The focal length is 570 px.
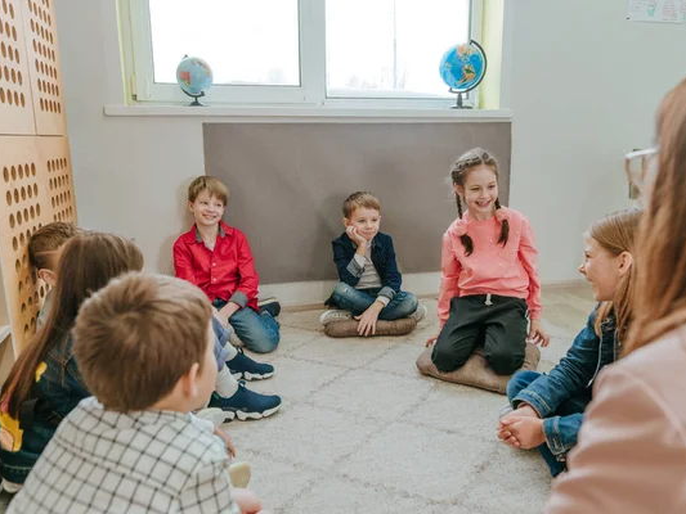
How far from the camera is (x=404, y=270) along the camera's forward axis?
8.95 feet

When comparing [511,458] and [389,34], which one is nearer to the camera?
[511,458]

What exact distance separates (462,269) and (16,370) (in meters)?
1.40

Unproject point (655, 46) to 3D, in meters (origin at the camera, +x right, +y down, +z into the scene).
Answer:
(1.51, -1.02, 2.72)

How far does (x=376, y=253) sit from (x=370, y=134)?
0.55 meters

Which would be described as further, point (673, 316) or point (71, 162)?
point (71, 162)

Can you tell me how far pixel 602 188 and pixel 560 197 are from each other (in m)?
0.23

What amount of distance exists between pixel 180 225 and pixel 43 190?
63 centimetres

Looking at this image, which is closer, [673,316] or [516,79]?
[673,316]

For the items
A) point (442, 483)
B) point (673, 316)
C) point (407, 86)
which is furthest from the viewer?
point (407, 86)

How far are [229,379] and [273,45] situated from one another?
1728mm

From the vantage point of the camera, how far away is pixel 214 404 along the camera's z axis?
5.19 feet

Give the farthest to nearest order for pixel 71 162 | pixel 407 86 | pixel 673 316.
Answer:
pixel 407 86 → pixel 71 162 → pixel 673 316

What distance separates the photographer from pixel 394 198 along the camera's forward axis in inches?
104

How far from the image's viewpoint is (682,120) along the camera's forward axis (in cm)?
47

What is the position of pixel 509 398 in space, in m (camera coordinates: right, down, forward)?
(0.44, 0.38, 1.52)

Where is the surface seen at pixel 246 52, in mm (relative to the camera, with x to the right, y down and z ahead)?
(-433, -922, 2589)

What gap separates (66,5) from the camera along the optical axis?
7.27ft

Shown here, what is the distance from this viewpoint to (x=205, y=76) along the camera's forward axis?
7.83 feet

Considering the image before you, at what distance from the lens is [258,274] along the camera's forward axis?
2.60 meters

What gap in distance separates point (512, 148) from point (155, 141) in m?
1.60

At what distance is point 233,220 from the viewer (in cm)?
252

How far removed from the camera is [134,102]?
97.9 inches
